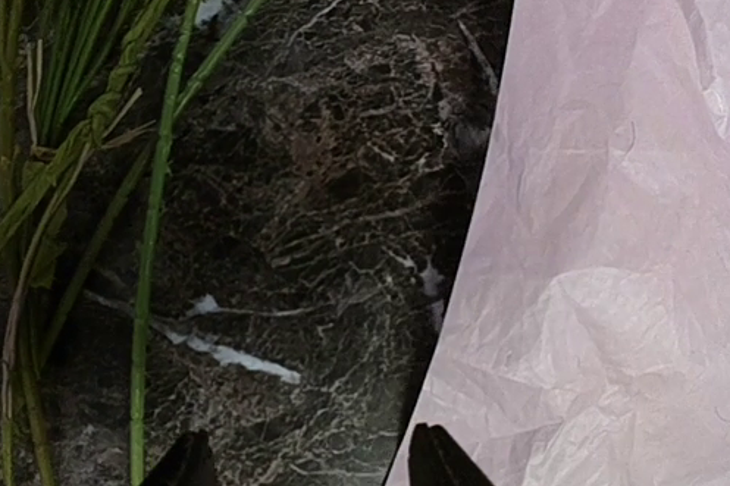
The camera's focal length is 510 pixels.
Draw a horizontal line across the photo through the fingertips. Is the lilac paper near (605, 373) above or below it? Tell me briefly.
The lilac paper near (605, 373) appears above the fingertips in the photo.
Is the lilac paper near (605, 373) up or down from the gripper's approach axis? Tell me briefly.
Shift down.
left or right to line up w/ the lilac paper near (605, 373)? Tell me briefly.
Right for the lilac paper near (605, 373).
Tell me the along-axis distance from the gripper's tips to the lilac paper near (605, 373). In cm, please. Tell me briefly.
Approximately 5.6cm.
